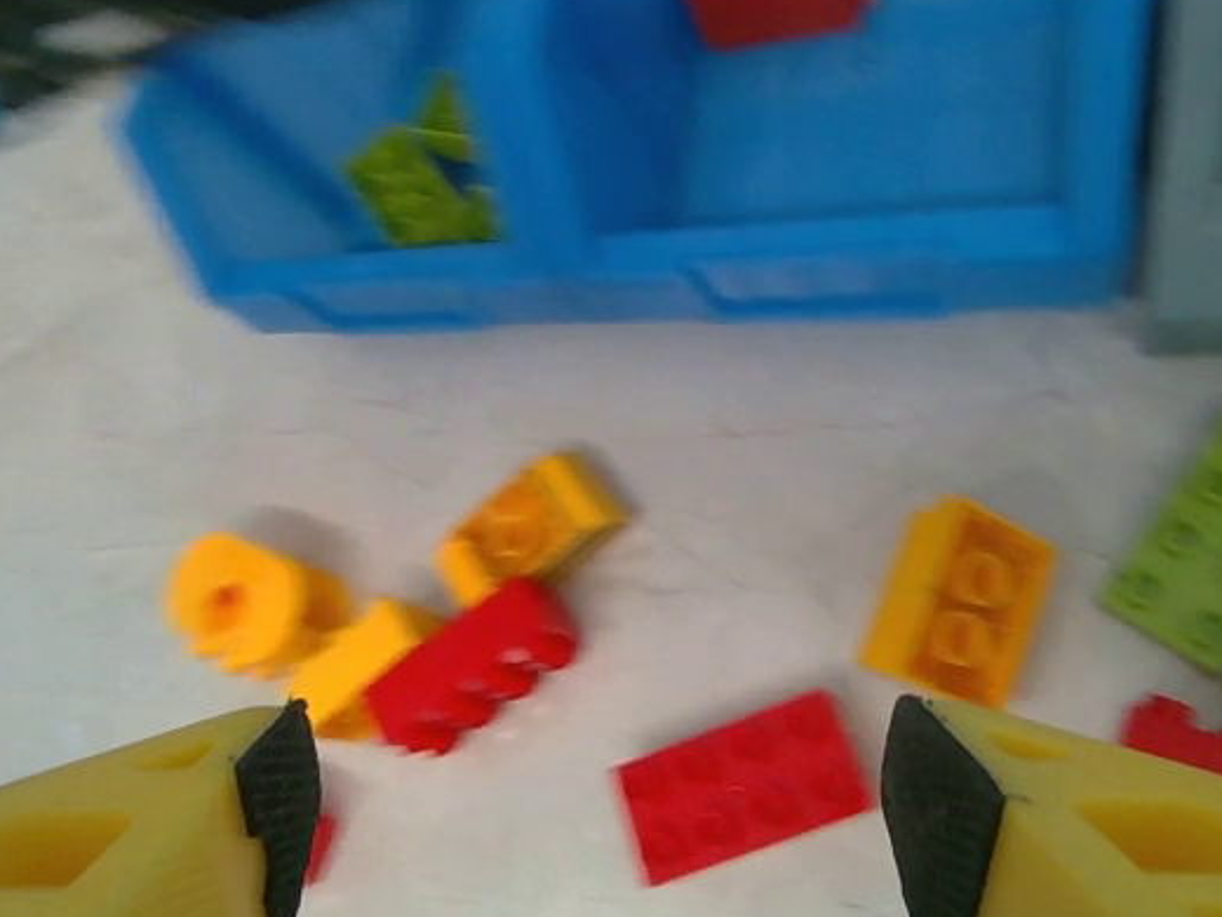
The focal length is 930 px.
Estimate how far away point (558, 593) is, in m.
0.302
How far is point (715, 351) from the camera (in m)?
0.315
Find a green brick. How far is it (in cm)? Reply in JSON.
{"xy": [1218, 563], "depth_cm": 22.4}
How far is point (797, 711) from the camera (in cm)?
24.3
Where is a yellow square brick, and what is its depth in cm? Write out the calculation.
Position in the image: (555, 511)
Endpoints: (456, 599), (597, 475)
Span in the image = sqrt((597 - 456)^2 + (599 - 475)^2) = 188 px
Actual span ≈ 6.0 cm
Depth = focal length * actual span / span in the image = 930 * 6.0 / 188 = 29.7 cm
